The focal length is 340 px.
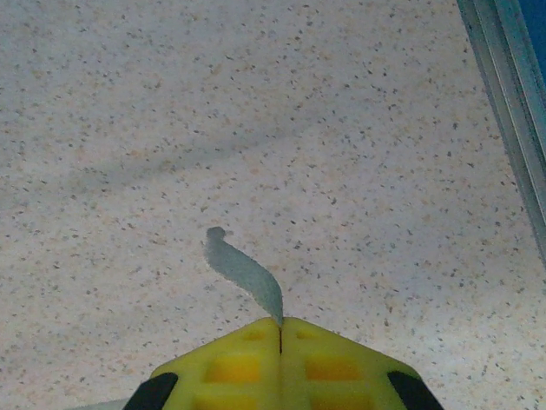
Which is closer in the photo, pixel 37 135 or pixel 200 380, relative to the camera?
pixel 200 380

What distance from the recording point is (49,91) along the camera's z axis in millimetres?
217

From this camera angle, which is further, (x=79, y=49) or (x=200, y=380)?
(x=79, y=49)

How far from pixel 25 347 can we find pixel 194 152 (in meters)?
0.161

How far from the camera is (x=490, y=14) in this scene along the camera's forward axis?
0.747 feet

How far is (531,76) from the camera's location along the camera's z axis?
22.5 centimetres

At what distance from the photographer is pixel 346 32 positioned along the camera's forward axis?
218mm

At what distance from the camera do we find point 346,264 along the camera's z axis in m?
0.212

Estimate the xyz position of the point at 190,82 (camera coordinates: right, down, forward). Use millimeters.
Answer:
(-52, -78, 217)

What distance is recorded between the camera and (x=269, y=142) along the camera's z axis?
0.215m

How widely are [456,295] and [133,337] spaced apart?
20.4cm

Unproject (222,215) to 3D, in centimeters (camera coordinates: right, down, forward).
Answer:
(-3.1, 0.7, 21.3)

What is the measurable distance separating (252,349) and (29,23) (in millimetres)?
257

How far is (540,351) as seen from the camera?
0.210 m

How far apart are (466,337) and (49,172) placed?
0.283m

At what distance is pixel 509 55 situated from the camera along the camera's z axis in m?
0.225

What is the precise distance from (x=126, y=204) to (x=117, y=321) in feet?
0.241

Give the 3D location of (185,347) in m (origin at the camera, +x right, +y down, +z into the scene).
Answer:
(-0.055, 0.089, 0.210)

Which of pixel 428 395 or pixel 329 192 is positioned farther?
pixel 329 192

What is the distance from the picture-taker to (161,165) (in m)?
0.215

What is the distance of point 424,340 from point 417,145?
12.3cm
